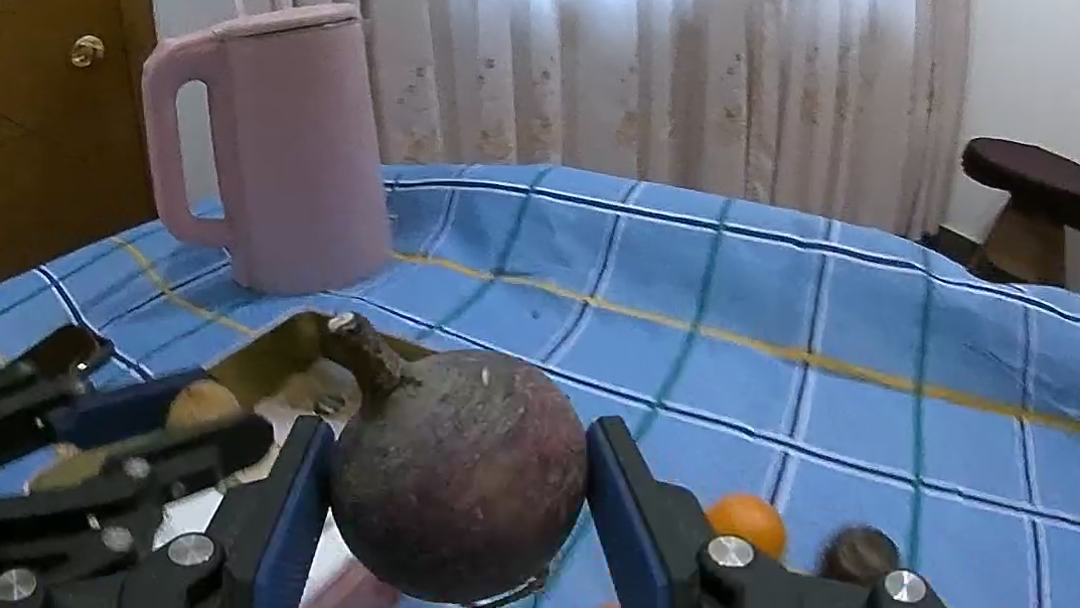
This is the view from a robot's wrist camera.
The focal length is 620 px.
> The dark purple stemmed fruit or the blue checked cloth: which one is farther away from the camera? Use a full sentence.
Between the dark purple stemmed fruit and the blue checked cloth, the more distant from the lens is the blue checked cloth.
> is the dark purple stemmed fruit thinner than 8 cm across
Yes
